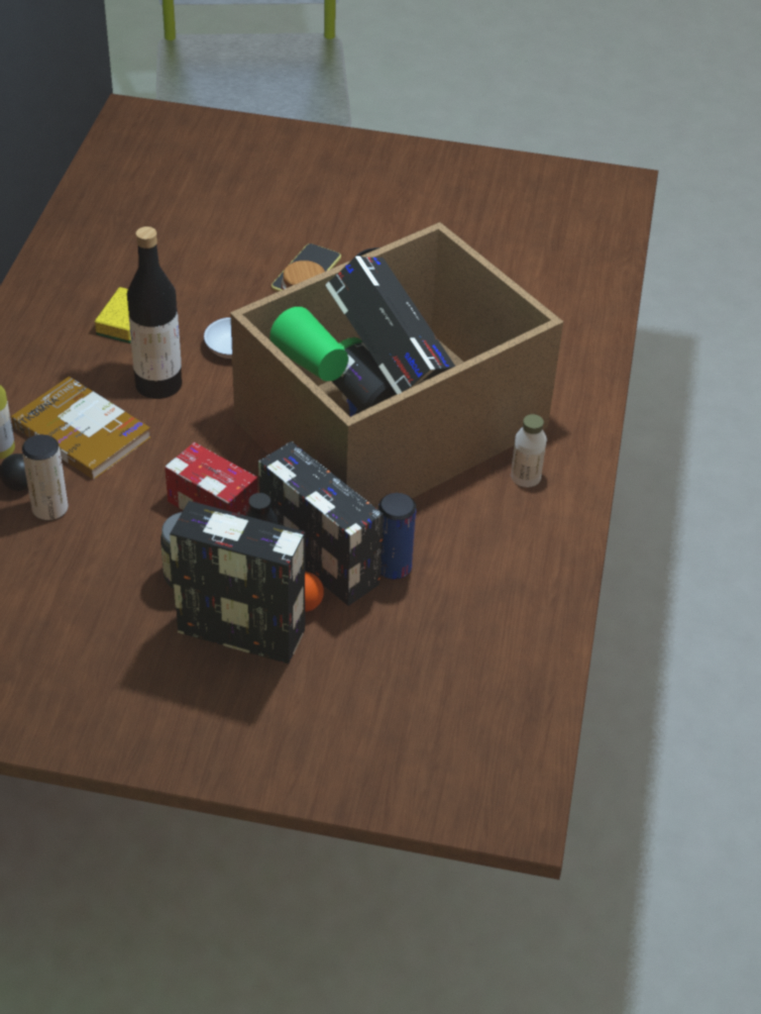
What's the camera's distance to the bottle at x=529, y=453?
It's about 8.2 ft away.

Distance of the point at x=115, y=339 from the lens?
The point at x=115, y=339 sits about 9.0 ft away.

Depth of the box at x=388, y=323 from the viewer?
Its depth is about 7.9 ft.

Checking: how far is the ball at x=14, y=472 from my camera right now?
8.1 ft, roughly.

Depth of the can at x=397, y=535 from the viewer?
That's 7.7 ft.

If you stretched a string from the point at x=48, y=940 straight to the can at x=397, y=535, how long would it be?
Straight line: 3.3 ft.

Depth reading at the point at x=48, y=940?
Close to 9.2 ft.

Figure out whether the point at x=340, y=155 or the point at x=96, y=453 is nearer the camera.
Looks like the point at x=96, y=453.

